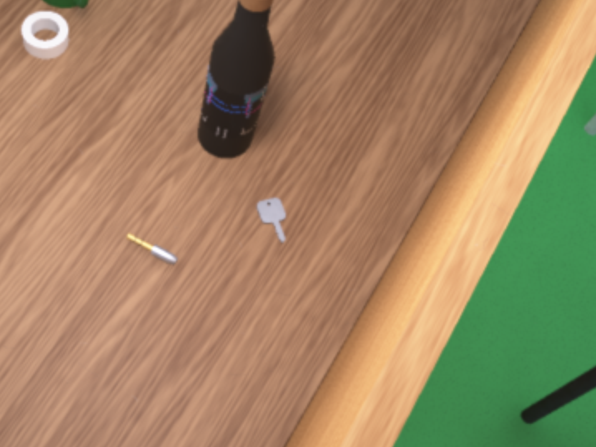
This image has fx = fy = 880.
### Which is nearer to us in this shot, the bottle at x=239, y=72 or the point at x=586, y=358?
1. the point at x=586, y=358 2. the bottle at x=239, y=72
2. the bottle at x=239, y=72

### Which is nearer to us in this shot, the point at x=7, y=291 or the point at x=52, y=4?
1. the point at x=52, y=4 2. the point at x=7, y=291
2. the point at x=7, y=291

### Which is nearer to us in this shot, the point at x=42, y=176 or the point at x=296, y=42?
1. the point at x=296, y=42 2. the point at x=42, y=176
2. the point at x=42, y=176

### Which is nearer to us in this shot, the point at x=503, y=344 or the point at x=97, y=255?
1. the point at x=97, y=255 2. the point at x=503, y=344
1. the point at x=97, y=255

